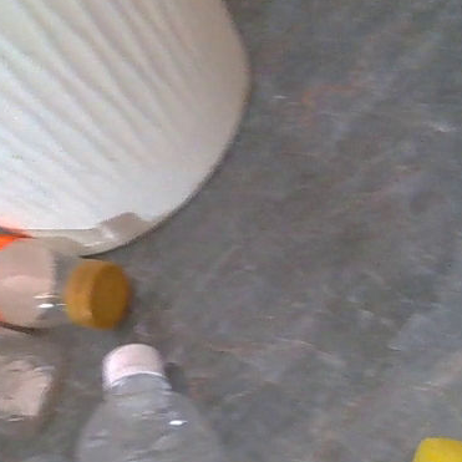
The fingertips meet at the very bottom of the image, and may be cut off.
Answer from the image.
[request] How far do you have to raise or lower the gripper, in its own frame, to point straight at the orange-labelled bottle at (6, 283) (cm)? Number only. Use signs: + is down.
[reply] 6.2
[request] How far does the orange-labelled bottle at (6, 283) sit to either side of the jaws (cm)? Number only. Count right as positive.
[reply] -9.9
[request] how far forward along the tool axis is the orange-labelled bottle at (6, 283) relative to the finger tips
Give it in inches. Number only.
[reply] 7.8
